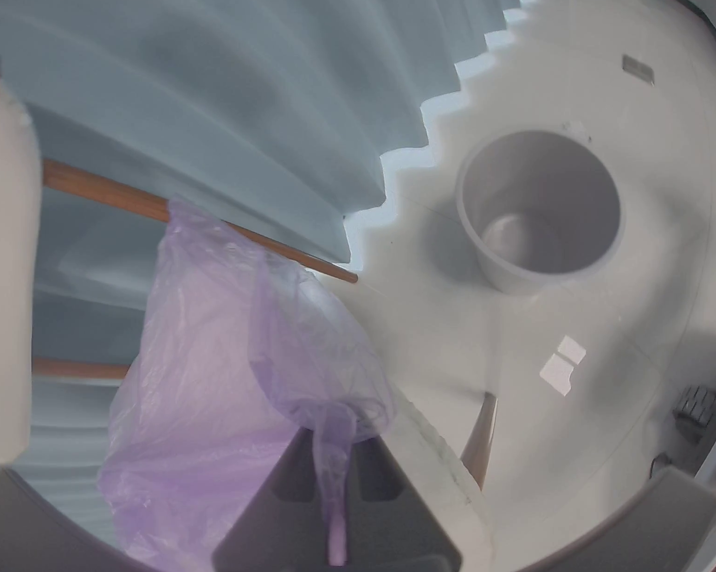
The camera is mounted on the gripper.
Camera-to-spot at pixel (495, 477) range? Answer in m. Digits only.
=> 0.388
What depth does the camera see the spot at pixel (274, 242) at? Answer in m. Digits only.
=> 0.385
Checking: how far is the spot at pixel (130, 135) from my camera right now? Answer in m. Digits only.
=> 0.176
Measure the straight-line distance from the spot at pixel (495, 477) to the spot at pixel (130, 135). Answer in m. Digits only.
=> 0.829
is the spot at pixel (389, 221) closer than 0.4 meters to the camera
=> No
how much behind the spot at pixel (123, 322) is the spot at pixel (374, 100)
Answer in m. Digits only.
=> 0.105
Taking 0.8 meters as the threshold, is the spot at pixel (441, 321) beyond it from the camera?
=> No
